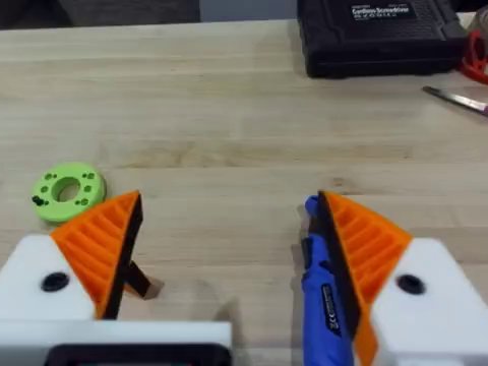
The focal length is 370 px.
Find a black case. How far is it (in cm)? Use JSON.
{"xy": [367, 37], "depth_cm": 53.9}
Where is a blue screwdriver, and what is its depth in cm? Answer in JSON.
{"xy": [326, 337], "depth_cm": 35.1}
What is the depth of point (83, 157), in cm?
53.0
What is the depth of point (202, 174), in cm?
50.4
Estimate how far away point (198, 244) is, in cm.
45.2
